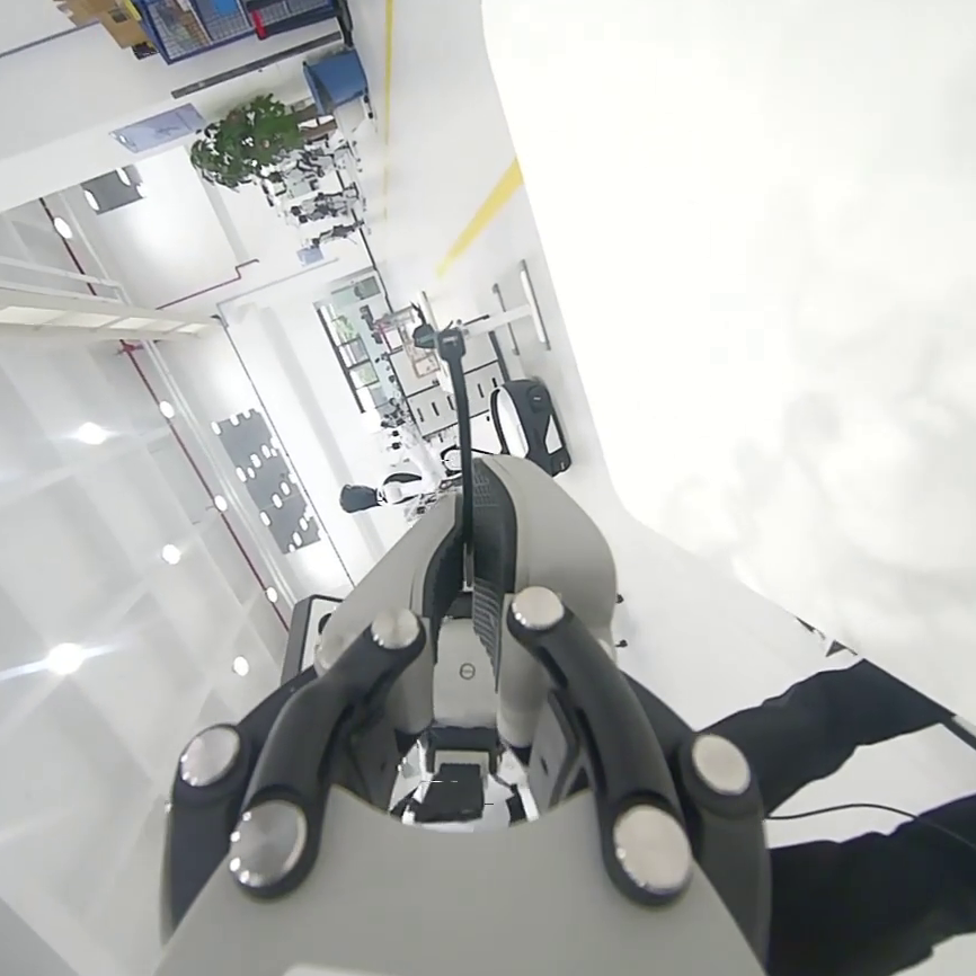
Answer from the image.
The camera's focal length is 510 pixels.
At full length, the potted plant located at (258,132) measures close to 1.03 metres.
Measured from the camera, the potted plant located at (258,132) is 4.52 metres away.
